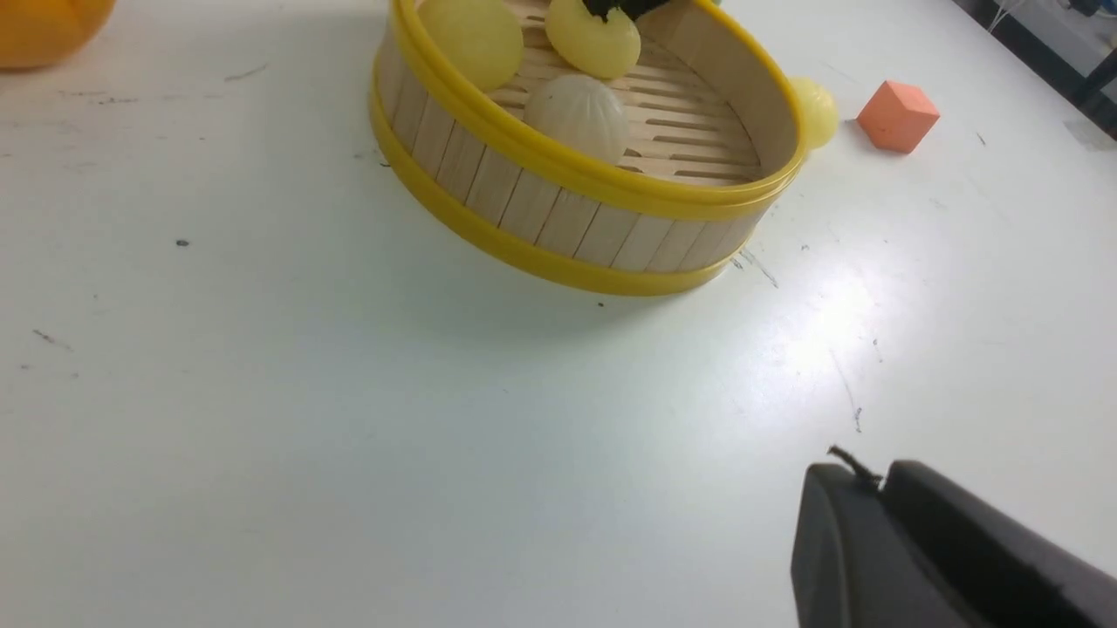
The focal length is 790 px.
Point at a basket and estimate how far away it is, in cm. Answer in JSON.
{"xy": [633, 228], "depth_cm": 35.0}
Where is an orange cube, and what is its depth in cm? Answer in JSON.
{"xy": [897, 119], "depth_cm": 57.0}
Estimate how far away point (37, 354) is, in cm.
26.0
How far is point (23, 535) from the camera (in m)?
0.23
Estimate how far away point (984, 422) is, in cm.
42.4
